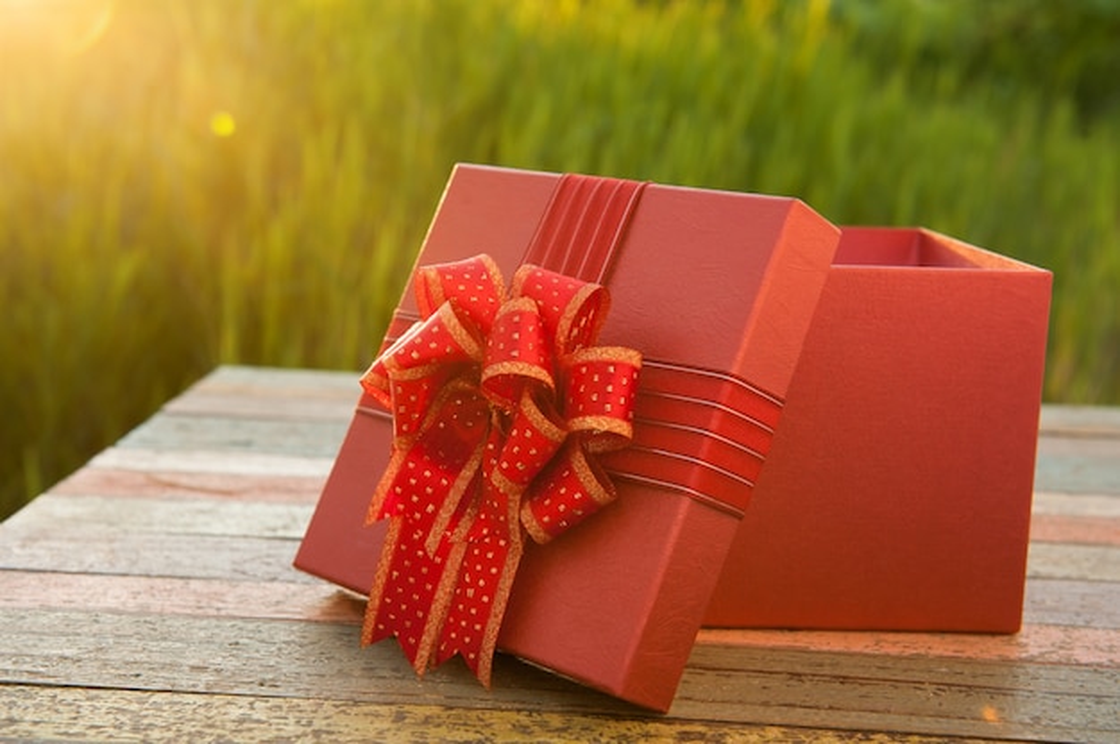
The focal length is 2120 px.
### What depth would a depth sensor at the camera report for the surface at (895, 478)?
around 87.8 centimeters

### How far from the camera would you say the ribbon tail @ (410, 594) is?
around 83.5 centimeters

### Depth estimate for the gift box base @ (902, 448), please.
around 87.6 centimeters

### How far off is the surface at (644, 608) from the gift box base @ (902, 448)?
around 15.8 centimeters

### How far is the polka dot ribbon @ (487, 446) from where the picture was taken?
around 81.9 centimeters

